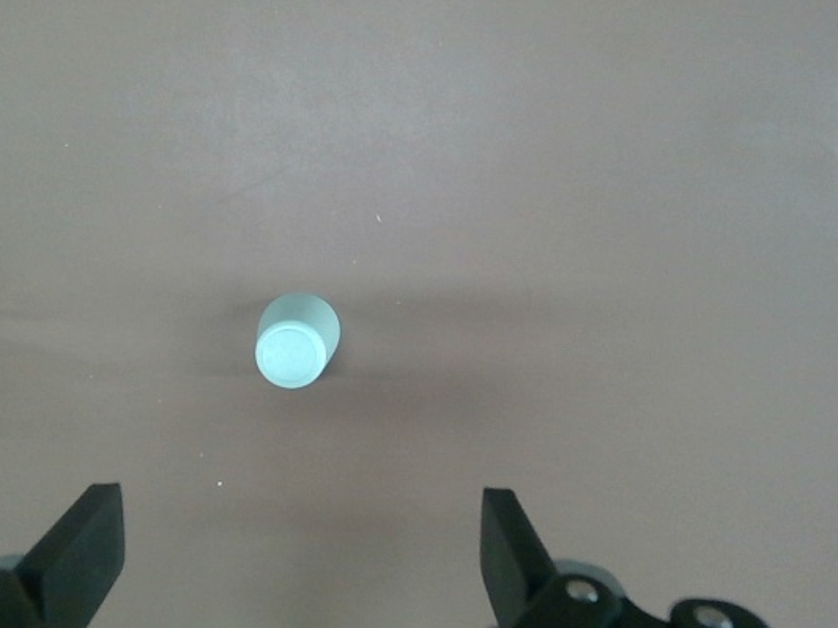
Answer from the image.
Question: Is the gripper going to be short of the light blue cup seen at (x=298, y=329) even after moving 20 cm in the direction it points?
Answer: yes

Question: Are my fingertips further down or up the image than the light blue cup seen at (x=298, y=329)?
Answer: down

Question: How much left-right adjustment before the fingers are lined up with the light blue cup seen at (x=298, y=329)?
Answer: 26 mm left

